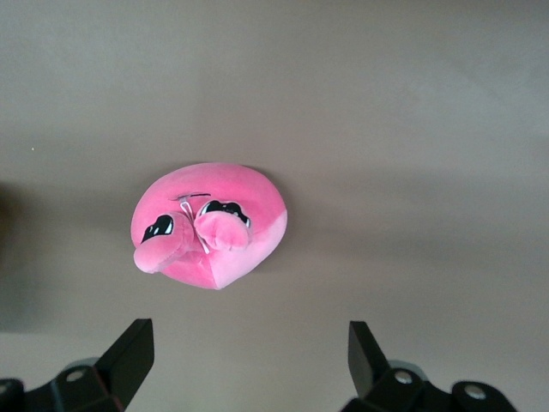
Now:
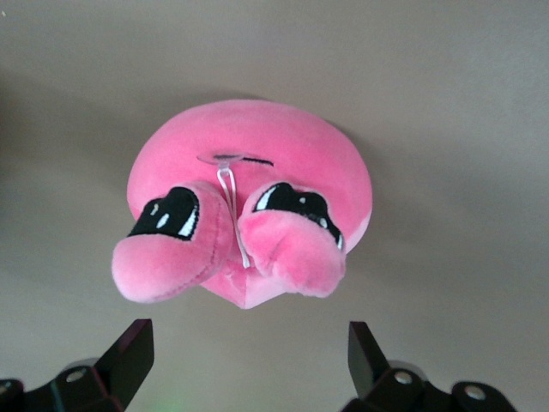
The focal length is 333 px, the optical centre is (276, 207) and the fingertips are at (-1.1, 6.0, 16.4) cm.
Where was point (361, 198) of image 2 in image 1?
[272, 204]
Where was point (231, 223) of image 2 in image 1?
[191, 225]
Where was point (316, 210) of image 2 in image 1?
[231, 209]
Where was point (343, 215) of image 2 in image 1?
[258, 215]
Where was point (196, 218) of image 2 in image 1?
[172, 225]
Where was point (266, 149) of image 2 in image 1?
[205, 188]
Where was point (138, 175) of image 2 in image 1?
[137, 221]
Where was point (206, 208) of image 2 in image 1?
[176, 220]
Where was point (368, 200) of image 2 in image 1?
[280, 205]
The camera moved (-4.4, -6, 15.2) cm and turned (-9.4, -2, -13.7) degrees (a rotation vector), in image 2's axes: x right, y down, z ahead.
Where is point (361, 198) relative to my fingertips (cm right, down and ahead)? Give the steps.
Same point in image 1: (272, 204)
Lens distortion: small
Without the rotation = (272, 204) rotated by (9.4, 2, 13.7) degrees = (291, 150)
Disparity in x = 291 − 361 = -70 px
Pixels from centre = 291 − 276 = 15 px
Depth = (focal length × move right − pixels from centre × move ahead) ÷ disparity = (333 × (-4.4) − 15 × 15.2) ÷ (-70) = (-1465.2 − 228) ÷ (-70) = -1693.2 ÷ (-70) = 24.2 cm
Right of the camera = (x − centre x) × depth ÷ focal length = (361 − 276) × 24.2 ÷ 333 = 6.2 cm
Down from the camera = (y − centre y) × depth ÷ focal length = (198 − 207) × 24.2 ÷ 333 = -0.7 cm
From the fingertips = (right, down, depth) − fingertips = (6.2, -0.7, 24.2) − (-1.1, 6.0, 16.4) = (7.3, -6.7, 7.8) cm
Would the fingertips close on that exact spot? no
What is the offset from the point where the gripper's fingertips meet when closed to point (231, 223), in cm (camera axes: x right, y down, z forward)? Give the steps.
Same point in image 1: (191, 225)
Lens distortion: small
Without the rotation = (191, 225) rotated by (9.4, 2, 13.7) degrees = (207, 151)
Disparity in y = 151 − 223 = -72 px
Pixels from centre = 151 − 207 = -56 px
Depth = (focal length × move down − pixels from centre × move ahead) ÷ disparity = (333 × (-6) − (-56) × 15.2) ÷ (-72) = (-1998 − (-851.2)) ÷ (-72) = -1146.8 ÷ (-72) = 15.9 cm
Right of the camera = (x − centre x) × depth ÷ focal length = (231 − 276) × 15.9 ÷ 333 = -2.1 cm
Down from the camera = (y − centre y) × depth ÷ focal length = (223 − 207) × 15.9 ÷ 333 = 0.8 cm
From the fingertips = (right, down, depth) − fingertips = (-2.1, 0.8, 15.9) − (-1.1, 6.0, 16.4) = (-1.0, -5.2, -0.5) cm
Would the fingertips close on that exact spot? no
